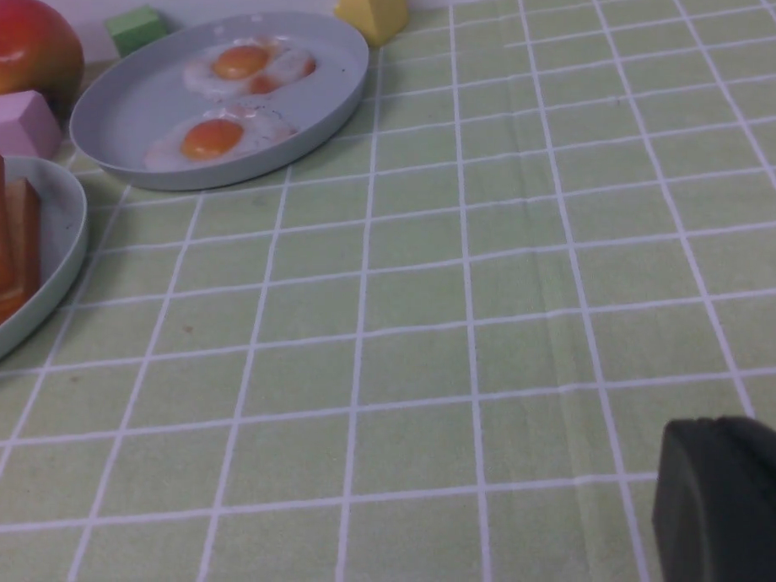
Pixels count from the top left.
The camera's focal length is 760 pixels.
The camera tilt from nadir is 47 deg.
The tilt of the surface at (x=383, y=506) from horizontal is 0 deg.
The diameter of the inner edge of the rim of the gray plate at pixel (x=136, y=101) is 6.9 inches.
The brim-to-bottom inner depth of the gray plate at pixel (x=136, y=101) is 0.7 inches.
